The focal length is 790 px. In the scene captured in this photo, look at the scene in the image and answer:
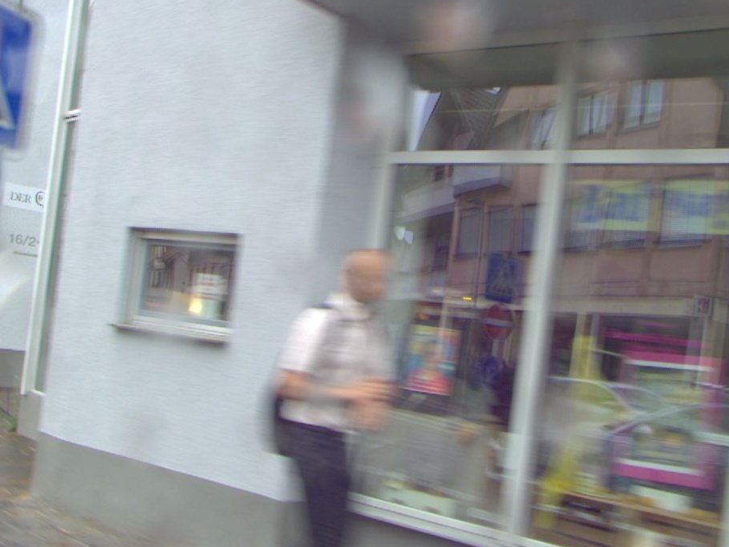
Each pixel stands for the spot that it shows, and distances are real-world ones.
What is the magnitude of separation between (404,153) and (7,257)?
922 centimetres

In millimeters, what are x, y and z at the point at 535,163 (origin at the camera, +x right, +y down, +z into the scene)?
(990, -603, 4659)

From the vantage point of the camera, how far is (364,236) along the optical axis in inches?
203

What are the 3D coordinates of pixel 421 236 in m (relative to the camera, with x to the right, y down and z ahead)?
(0.39, -0.24, 5.51)

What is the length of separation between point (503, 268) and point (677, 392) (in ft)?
28.8

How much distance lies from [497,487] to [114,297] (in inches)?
117

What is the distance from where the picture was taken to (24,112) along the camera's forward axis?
4.51m

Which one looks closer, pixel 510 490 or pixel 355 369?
pixel 355 369

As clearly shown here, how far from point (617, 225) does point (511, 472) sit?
1.63 meters

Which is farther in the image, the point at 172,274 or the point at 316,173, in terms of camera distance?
the point at 172,274

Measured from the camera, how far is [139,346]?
546cm

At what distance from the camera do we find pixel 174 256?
6.42m

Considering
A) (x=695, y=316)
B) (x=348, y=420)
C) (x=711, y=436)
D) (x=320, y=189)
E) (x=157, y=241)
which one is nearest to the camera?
(x=348, y=420)

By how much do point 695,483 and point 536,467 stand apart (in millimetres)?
884

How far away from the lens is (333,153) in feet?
16.2

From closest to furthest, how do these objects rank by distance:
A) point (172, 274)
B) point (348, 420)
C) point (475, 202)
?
point (348, 420)
point (172, 274)
point (475, 202)

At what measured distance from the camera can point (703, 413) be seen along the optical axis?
4327 mm

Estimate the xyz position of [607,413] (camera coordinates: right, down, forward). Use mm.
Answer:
(1401, 775, 4526)

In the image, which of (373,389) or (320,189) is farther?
(320,189)

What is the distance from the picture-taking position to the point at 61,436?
18.8 ft

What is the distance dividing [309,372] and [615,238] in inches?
75.1

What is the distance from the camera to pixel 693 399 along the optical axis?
4.35m

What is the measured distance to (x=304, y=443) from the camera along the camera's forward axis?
340 centimetres
